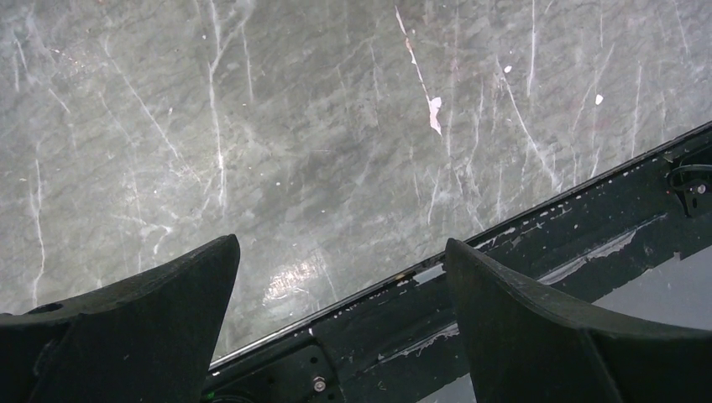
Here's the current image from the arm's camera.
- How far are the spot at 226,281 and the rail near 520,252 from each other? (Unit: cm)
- 30.9cm
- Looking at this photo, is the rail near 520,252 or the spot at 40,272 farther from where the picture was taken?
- the rail near 520,252
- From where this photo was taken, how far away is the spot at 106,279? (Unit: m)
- 0.283m
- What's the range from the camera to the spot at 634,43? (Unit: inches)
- 14.2in
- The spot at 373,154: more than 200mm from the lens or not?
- yes
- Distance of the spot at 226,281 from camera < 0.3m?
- yes
